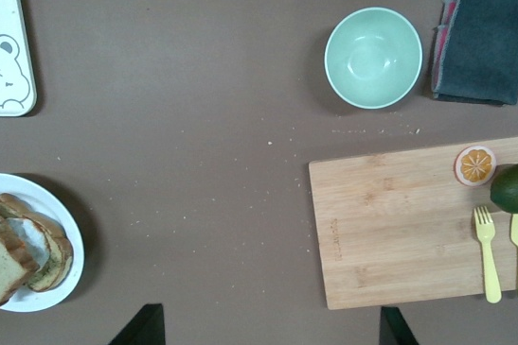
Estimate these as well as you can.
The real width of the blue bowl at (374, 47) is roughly 11.8 centimetres.
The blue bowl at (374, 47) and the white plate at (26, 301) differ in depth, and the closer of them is the blue bowl.
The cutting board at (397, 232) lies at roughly 54.1 centimetres from the camera.
